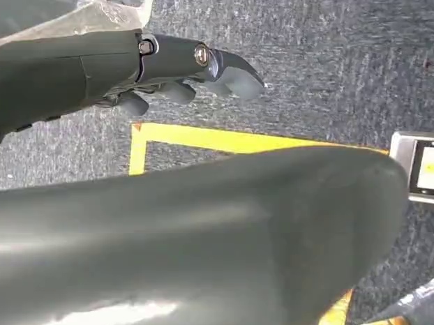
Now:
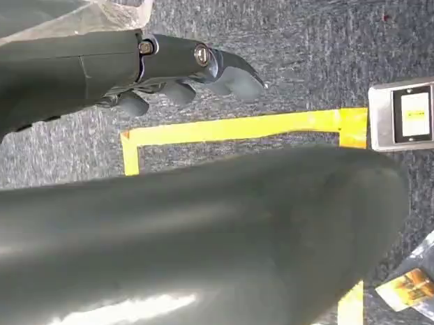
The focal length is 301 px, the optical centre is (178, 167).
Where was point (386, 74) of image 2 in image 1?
[415, 122]
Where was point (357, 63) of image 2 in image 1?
[387, 104]
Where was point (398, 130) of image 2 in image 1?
[413, 180]
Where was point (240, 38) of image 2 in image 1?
[273, 54]
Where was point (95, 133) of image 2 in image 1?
[106, 118]
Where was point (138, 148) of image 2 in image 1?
[147, 143]
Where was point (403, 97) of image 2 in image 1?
[426, 149]
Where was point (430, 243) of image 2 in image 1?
[420, 295]
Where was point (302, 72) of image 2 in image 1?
[329, 102]
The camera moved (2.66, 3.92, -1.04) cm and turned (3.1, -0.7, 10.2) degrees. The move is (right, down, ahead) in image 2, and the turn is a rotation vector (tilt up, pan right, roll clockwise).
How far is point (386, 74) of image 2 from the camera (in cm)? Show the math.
Match in image 1: (415, 122)
Lens distortion: small
Corrected for the turn = (415, 122) rotated by (-3.1, 0.7, -10.2) degrees = (408, 97)
Shift in y = 97 - 74 = 23 px
Pixels from centre = 97 - 167 = -70 px
Depth = (focal length * move down - pixels from centre * move ahead) / shift = (301 * 3.92 - (-70) * (-1.04)) / 23 = (1179.92 - 72.8) / 23 = 1107.12 / 23 = 48.1 cm
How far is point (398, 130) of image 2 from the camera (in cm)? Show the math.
Match in image 1: (413, 180)
Lens distortion: small
Corrected for the turn = (413, 180) rotated by (-3.1, 0.7, -10.2) degrees = (419, 154)
Shift in y = 154 - 130 = 24 px
Pixels from centre = 154 - 167 = -13 px
Depth = (focal length * move down - pixels from centre * move ahead) / shift = (301 * 3.92 - (-13) * (-1.04)) / 24 = (1179.92 - 13.52) / 24 = 1166.4 / 24 = 48.6 cm
